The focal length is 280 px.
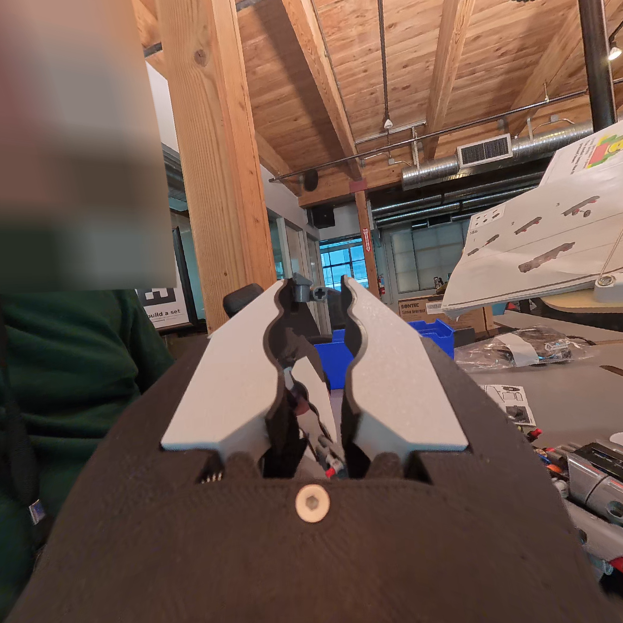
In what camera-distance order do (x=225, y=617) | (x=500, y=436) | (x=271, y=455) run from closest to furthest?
(x=225, y=617) → (x=500, y=436) → (x=271, y=455)

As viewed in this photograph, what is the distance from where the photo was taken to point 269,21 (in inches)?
94.89

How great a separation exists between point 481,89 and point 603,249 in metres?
4.853

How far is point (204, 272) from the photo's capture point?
2.691 ft

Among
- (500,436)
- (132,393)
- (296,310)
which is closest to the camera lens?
(500,436)

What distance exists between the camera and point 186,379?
3.10 inches

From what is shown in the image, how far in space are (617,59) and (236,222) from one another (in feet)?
18.614

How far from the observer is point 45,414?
27.0 centimetres

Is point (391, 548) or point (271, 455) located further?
point (271, 455)

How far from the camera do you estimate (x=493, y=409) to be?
0.070m

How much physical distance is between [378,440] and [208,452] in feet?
0.128

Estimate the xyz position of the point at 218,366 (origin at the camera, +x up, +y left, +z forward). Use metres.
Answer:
(-0.016, 0.027, 0.083)

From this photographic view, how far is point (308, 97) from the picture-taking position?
3.352m

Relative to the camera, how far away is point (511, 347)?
561 mm

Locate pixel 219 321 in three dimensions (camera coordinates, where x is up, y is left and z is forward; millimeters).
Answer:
(-27, 262, 815)

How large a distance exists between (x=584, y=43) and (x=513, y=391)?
3.561 feet

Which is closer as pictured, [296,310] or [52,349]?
[296,310]

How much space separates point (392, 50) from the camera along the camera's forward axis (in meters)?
2.894

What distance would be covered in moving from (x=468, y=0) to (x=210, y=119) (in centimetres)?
272.6

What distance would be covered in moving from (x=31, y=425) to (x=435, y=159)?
522.3 centimetres

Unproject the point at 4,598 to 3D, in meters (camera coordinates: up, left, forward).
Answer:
(-0.196, 0.210, 0.201)

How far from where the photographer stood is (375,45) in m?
2.823

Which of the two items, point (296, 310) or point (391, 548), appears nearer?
point (391, 548)
